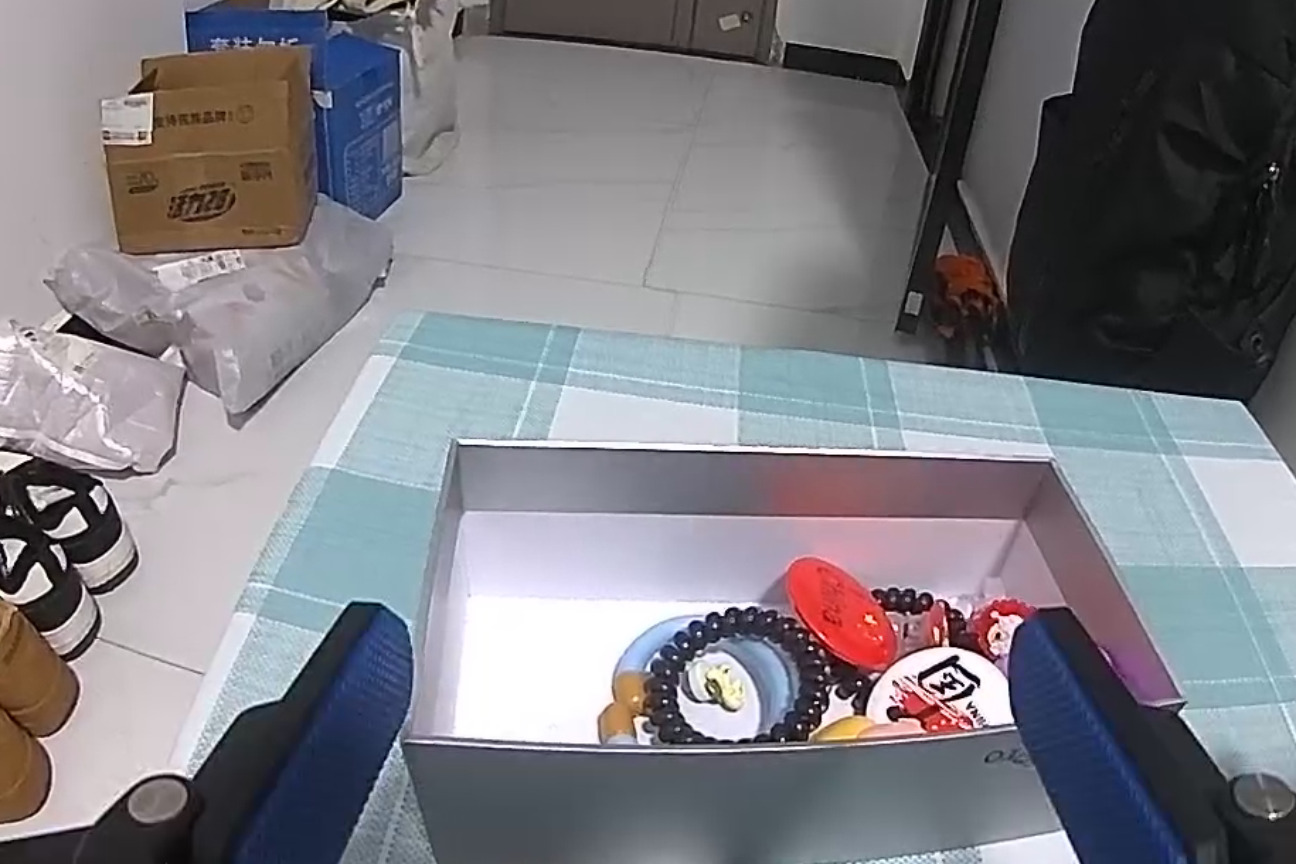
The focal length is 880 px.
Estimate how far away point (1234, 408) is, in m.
0.41
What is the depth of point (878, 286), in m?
1.38
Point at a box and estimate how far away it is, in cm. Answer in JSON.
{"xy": [207, 148], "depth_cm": 91.2}
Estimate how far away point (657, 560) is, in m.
0.26
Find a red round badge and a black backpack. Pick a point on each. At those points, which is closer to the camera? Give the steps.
Red round badge: at (836, 602), depth ≈ 24.8 cm
Black backpack: at (1183, 173), depth ≈ 48.7 cm
Depths: 24.8 < 48.7
Closer to the camera: red round badge
